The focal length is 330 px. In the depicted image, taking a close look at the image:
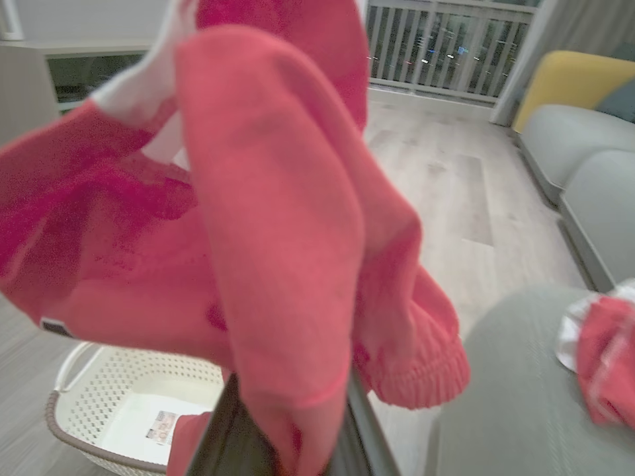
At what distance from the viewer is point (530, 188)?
76.33 inches

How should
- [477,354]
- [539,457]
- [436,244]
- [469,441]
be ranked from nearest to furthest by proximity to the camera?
[539,457] → [469,441] → [477,354] → [436,244]

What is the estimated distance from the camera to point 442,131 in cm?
295.2

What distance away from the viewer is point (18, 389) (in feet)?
1.944

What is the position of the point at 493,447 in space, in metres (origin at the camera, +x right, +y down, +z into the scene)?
(0.177, 0.212, 0.342)

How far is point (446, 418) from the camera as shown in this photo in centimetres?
49.3

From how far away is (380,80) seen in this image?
4000 mm

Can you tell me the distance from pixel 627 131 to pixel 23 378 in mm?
2423

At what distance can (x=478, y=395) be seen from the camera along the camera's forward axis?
418mm

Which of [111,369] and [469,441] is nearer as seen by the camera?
[469,441]

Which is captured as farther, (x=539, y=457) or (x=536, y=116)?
(x=536, y=116)

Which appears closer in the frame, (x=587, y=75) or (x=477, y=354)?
(x=477, y=354)

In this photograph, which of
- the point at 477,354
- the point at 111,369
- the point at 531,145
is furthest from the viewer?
the point at 531,145

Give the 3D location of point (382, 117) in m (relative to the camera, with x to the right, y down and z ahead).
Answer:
(0.621, -1.158, 3.227)

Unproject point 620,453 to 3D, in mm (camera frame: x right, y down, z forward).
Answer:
(244, 173, 272)

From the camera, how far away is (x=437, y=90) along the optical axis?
396.6cm

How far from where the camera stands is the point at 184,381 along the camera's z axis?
62.8cm

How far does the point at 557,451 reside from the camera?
11.31 inches

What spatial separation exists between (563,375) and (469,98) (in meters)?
4.207

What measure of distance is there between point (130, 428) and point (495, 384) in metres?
0.589

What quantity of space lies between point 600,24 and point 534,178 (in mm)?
2136

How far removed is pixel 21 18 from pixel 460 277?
1788 mm

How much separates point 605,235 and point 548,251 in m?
0.242
